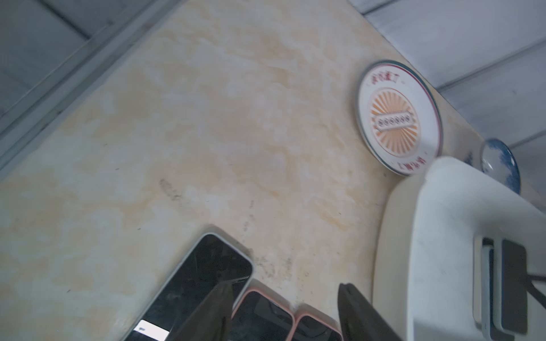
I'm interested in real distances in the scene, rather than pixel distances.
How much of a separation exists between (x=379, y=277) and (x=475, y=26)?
42.0cm

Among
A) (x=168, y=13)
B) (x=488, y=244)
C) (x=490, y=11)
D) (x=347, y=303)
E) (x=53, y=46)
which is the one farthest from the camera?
(x=488, y=244)

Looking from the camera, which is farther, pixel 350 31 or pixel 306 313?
pixel 350 31

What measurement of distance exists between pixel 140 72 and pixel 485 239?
24.10 inches

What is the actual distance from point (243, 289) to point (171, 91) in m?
0.233

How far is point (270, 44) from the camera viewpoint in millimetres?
286

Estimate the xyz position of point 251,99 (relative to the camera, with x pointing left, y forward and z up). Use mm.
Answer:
(39, 261, 104)

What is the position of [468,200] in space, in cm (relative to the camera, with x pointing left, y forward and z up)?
(-32.1, 32.5, -3.1)

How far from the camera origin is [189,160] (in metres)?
0.223

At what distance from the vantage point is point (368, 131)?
31.2 centimetres

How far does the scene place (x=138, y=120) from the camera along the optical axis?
8.31 inches

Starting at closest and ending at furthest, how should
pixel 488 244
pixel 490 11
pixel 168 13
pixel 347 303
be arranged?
pixel 347 303 → pixel 168 13 → pixel 490 11 → pixel 488 244

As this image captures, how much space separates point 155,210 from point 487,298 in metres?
0.530

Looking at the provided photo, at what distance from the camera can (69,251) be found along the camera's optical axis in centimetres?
17.6

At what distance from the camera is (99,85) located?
0.669 feet

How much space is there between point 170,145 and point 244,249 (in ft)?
0.466

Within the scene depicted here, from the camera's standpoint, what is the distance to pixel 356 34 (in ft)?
1.166

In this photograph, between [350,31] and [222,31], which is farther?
[350,31]

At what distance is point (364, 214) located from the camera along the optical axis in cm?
29.5

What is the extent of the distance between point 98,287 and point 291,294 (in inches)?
7.87

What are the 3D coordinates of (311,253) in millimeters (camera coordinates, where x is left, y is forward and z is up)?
(-43, 257, -92)

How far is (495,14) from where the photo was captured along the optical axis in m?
0.303

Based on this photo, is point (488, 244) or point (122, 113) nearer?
point (122, 113)
